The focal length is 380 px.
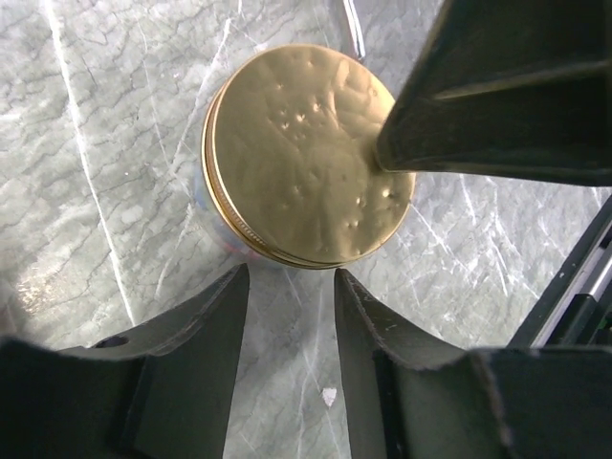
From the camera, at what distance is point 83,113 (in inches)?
6.63

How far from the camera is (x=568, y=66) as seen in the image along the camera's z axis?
0.256 ft

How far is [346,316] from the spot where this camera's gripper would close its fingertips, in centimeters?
4.4

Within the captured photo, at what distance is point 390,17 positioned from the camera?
251 millimetres

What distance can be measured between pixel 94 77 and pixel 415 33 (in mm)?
205

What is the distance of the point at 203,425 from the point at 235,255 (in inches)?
4.19

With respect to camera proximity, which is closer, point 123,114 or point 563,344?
point 123,114

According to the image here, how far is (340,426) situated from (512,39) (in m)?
0.186

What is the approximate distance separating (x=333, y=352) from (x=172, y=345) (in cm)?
14.0

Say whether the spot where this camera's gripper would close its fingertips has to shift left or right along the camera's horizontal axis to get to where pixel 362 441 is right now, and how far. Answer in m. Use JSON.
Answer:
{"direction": "right", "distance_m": 0.019}

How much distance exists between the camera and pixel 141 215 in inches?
6.78

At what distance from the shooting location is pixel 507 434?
0.100 feet

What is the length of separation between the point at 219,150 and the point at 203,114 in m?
0.080

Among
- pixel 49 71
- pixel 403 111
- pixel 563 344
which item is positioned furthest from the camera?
pixel 563 344

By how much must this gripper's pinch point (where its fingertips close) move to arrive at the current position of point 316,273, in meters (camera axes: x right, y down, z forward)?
(0.012, 0.004, 0.054)

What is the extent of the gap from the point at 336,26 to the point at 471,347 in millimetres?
221

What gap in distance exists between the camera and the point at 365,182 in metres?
0.140

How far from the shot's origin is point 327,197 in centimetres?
13.4

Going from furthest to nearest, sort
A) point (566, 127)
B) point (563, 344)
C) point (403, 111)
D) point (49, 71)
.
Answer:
point (563, 344) → point (49, 71) → point (403, 111) → point (566, 127)

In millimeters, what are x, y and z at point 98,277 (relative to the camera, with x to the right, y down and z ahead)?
(-90, 20, 162)

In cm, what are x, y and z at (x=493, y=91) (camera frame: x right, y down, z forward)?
(4.9, -3.7, 9.7)

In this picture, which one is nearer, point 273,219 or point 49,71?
point 273,219

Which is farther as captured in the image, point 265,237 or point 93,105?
point 93,105

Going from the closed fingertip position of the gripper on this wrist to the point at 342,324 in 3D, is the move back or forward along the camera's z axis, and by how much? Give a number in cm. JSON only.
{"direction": "back", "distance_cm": 3.0}

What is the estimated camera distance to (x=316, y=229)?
131mm

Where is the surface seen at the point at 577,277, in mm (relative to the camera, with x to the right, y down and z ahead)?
(215, 36, 292)

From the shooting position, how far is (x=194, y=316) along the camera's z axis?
3.68 inches
